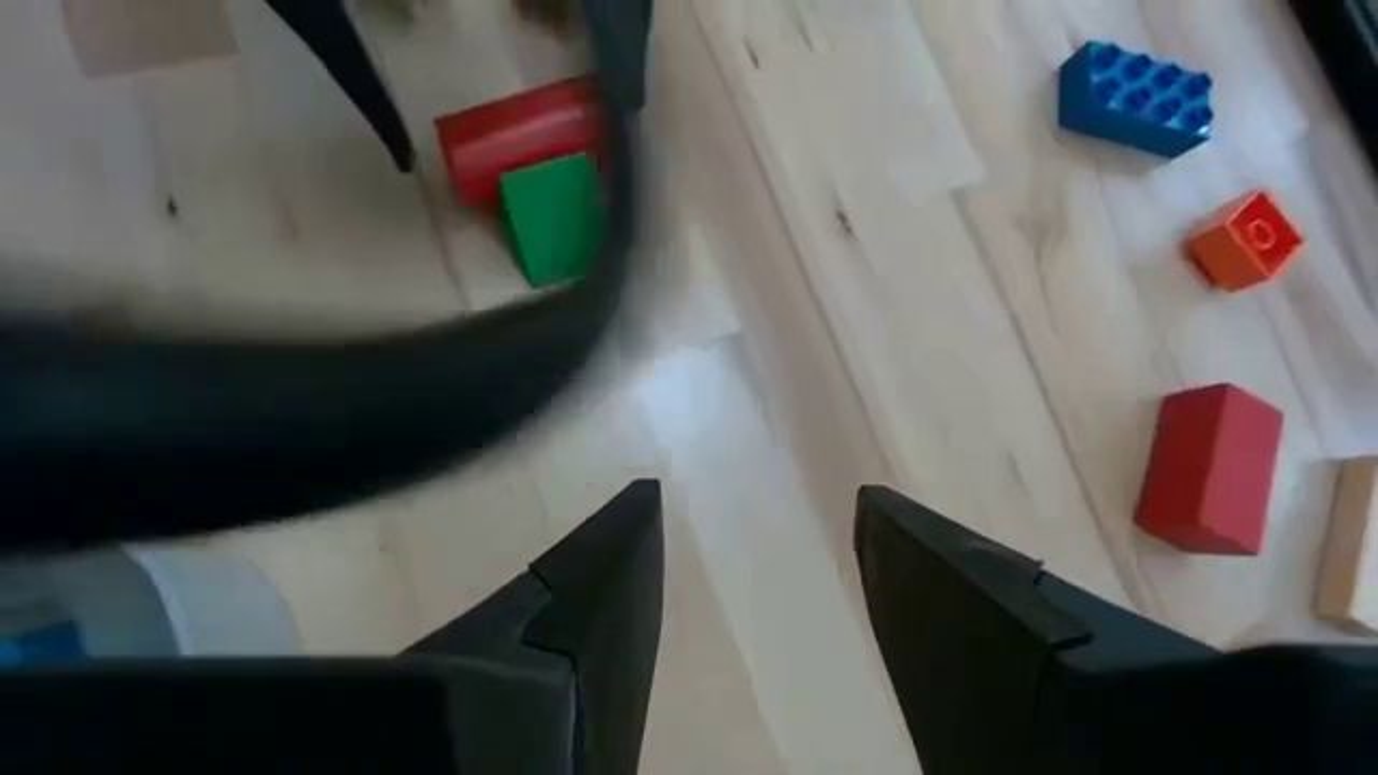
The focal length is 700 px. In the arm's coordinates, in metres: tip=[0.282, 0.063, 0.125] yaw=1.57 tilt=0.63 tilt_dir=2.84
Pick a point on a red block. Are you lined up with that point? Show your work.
Red block: at (1208, 483)
Going straight down, the gripper lands at: (652, 536)
Gap right in the picture ≈ 0.207 m
Gap up in the picture ≈ 0.019 m
Picture right, in the arm's axes = (cos(yaw), sin(yaw)) = (cos(1.57), sin(1.57)) = (0.001, 1.000)
Picture up, in the arm's axes = (-sin(yaw), cos(yaw)) = (-1.000, 0.001)
Move = gap right · picture right + gap up · picture up = 0.207 · (0.001, 1.000) + 0.019 · (-1.000, 0.001) = (-0.019, 0.207) m
New position = tip + move = (0.282, 0.063) + (-0.019, 0.207) = (0.263, 0.270) m
Length of the move = √((-0.019)² + 0.207²) = 0.208 m
Lined up (within 0.02 m)? 0.208 ≥ 0.02, so no
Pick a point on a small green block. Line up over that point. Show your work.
Small green block: at (552, 196)
Going straight down, the gripper lands at: (652, 536)
Gap right in the picture ≈ -0.039 m
Gap up in the picture ≈ 0.108 m
Picture right, in the arm's axes = (cos(yaw), sin(yaw)) = (cos(1.57), sin(1.57)) = (0.001, 1.000)
Picture up, in the arm's axes = (-sin(yaw), cos(yaw)) = (-1.000, 0.001)
Move = gap right · picture right + gap up · picture up = -0.039 · (0.001, 1.000) + 0.108 · (-1.000, 0.001) = (-0.108, -0.039) m
New position = tip + move = (0.282, 0.063) + (-0.108, -0.039) = (0.174, 0.024) m
Length of the move = √((-0.108)² + (-0.039)²) = 0.115 m
Lined up before moving (within 0.02 m)? 0.115 ≥ 0.02, so no
